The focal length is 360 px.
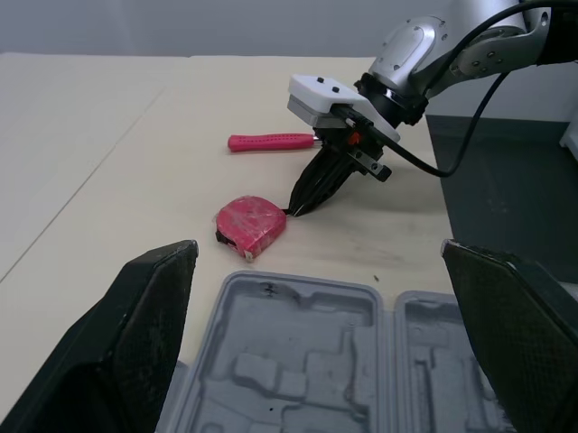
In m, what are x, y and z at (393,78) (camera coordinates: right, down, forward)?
(0.082, -0.115, 0.291)

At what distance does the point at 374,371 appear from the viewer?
22.5cm

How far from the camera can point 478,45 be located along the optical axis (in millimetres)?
258

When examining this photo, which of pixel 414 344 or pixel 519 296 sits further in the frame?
pixel 414 344

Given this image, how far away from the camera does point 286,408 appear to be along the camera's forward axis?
0.711 ft

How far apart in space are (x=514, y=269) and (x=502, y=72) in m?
0.27

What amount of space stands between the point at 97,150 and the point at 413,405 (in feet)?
1.47

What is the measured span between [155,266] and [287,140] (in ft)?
1.19

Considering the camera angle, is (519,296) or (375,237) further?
(375,237)

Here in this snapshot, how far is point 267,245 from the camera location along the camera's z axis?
1.041 feet

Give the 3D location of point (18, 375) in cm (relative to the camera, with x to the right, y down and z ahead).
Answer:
(-19.5, 11.2, 24.8)

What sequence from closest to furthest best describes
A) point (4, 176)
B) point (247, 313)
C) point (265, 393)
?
point (265, 393), point (247, 313), point (4, 176)

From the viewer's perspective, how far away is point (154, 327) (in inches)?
2.72

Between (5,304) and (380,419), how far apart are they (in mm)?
306

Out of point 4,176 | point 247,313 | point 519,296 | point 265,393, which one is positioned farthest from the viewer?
point 4,176

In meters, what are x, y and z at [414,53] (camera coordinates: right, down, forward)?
(0.098, -0.132, 0.284)

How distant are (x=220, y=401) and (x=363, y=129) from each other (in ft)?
0.70

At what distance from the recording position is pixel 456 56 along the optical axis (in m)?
0.27

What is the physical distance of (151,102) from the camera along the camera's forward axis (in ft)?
1.75

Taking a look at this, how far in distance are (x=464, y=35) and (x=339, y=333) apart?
235 mm

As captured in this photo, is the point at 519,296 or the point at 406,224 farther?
the point at 406,224

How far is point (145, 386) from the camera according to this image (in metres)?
0.07

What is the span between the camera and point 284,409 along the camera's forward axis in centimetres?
21.6
